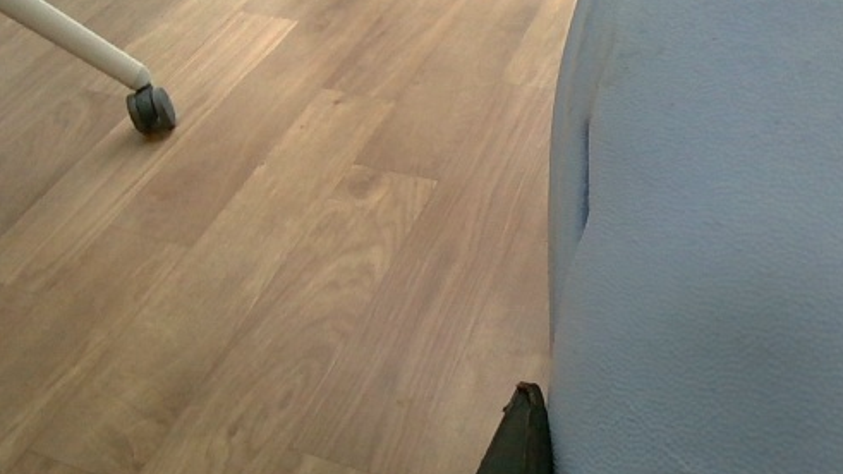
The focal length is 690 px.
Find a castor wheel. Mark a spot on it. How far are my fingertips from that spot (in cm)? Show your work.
Where the fingertips would meet: at (551, 404), depth ≈ 10.2 cm
Castor wheel: at (151, 109), depth ≈ 84.1 cm
Forward = object depth - fingertip depth = 84.1 - 10.2 = 73.9 cm
Right of the fingertips ≈ -42.8 cm
Down from the fingertips ≈ -20.8 cm
Distance = √(forward² + right² + down²) = √(73.9² + (-42.8)² + (-20.8)²) = 87.9 cm
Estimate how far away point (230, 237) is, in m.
0.738
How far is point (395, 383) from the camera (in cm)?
60.9
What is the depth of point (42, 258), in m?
0.738
